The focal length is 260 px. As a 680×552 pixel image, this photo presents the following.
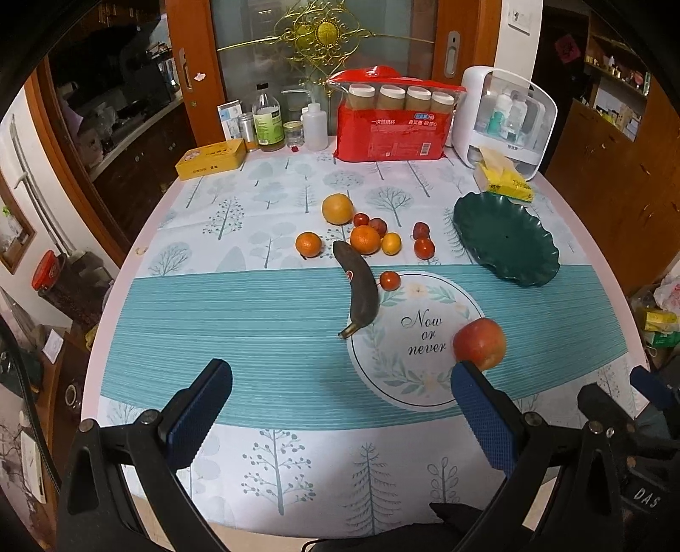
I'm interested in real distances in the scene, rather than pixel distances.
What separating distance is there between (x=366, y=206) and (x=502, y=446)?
46.4 centimetres

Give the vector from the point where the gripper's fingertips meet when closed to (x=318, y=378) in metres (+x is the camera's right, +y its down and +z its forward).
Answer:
(-0.023, 0.073, 0.167)

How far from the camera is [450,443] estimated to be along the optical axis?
245mm

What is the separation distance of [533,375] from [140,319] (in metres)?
0.61

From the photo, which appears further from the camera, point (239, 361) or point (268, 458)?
point (239, 361)

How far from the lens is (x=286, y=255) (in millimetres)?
407

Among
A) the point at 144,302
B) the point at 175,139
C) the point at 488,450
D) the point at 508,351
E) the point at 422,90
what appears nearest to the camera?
the point at 488,450

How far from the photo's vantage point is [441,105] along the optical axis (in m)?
0.46

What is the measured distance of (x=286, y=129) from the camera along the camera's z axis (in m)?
0.60

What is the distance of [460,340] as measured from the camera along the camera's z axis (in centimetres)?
27.8

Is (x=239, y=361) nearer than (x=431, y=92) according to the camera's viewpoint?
Yes

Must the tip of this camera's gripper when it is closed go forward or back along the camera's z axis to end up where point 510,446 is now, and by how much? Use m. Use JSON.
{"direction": "back", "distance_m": 0.073}

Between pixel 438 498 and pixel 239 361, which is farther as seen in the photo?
pixel 239 361

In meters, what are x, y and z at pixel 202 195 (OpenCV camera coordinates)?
(-0.313, -0.214, 0.520)

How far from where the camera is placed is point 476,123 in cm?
48.1

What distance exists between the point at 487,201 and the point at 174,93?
92.76 inches

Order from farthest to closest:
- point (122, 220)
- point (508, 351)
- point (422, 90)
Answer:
point (122, 220) → point (422, 90) → point (508, 351)

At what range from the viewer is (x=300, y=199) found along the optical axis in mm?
491

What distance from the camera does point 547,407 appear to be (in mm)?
252

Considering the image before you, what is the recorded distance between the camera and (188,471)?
22.0cm

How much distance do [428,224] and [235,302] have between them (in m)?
0.35

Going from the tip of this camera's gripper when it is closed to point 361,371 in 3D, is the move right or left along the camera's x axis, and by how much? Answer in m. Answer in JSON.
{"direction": "right", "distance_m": 0.028}

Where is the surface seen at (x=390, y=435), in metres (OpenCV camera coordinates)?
(0.059, 0.166, 0.256)

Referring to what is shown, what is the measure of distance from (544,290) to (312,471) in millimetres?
464

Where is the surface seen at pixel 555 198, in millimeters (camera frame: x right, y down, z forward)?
(649, -270, 546)

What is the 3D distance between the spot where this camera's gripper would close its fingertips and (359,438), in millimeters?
185

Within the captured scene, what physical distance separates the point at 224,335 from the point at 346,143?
0.47 m
